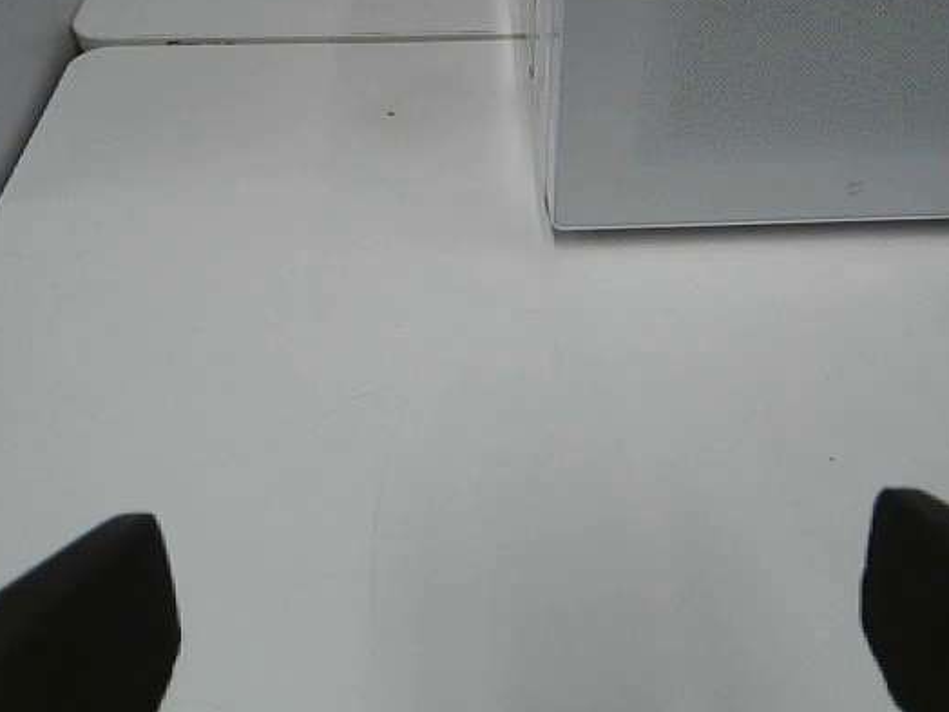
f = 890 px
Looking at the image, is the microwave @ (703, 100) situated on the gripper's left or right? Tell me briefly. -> Right, that's it.
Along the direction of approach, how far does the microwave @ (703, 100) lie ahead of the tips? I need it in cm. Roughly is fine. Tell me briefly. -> Roughly 40 centimetres ahead of the tips.
